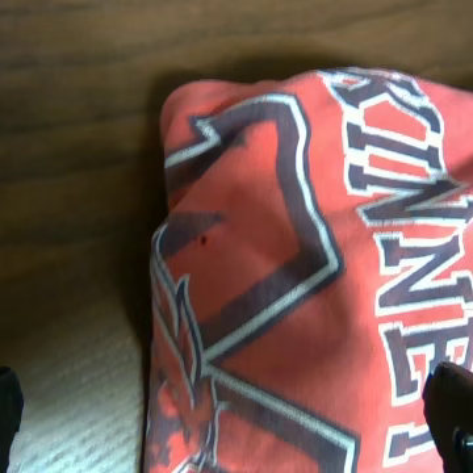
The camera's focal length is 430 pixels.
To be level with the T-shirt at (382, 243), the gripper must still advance 1.4 in.
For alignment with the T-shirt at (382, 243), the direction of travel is right.
